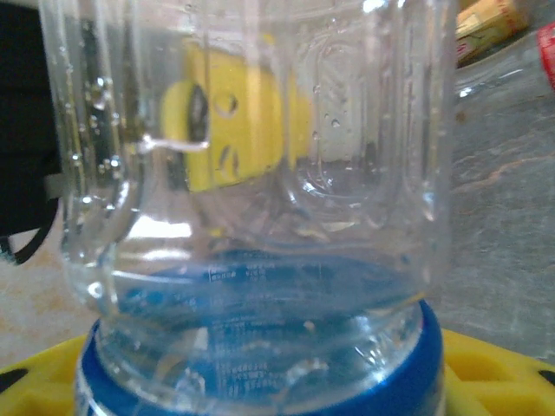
what depth is point [467, 227] at -> About 32.2 cm.
Depth of point [524, 262] from the viewer? -> About 27.1 cm.
For this image, determine the depth of point [499, 251]. -> About 28.9 cm.
